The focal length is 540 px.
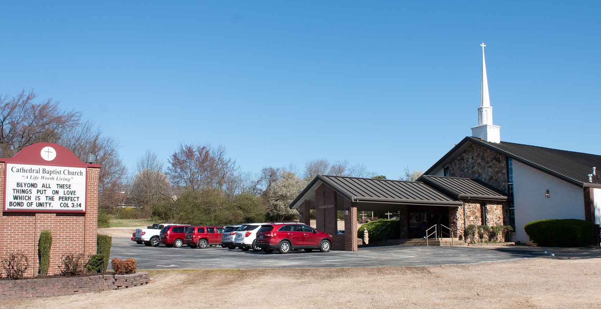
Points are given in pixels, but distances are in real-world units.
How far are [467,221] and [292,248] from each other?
11.1m

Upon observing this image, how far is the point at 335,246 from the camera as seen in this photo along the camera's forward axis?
1095 inches

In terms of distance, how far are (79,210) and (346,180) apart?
50.6ft

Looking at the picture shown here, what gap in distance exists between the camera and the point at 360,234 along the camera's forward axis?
114 ft

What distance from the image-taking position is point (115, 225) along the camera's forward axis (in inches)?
2112

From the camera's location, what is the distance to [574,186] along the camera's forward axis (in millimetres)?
28646

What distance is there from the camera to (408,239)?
31019 millimetres

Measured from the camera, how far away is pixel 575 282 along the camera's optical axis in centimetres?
1409

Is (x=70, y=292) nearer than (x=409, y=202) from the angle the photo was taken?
Yes

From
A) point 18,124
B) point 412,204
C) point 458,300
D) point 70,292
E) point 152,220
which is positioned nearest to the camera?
point 458,300

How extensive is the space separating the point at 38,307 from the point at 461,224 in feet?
73.4

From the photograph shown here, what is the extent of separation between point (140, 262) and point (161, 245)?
1464 cm

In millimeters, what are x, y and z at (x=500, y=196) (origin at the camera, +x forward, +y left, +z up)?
(31326, -11632, -2467)

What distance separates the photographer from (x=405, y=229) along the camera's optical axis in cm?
3275

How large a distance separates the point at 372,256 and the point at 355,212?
425 cm

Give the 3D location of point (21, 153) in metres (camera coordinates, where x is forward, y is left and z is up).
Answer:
(15.28, 7.93, 0.04)

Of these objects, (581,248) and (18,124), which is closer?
(581,248)

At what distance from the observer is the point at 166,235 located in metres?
31.9

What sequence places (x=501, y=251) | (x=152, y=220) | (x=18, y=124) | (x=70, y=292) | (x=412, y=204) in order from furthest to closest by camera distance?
(x=152, y=220) > (x=18, y=124) > (x=412, y=204) > (x=501, y=251) > (x=70, y=292)

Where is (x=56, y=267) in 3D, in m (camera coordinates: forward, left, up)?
(15.48, 7.04, -3.24)

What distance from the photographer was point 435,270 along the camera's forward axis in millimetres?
16821

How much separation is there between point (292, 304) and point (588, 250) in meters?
17.4

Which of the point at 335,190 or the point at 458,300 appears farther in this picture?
the point at 335,190
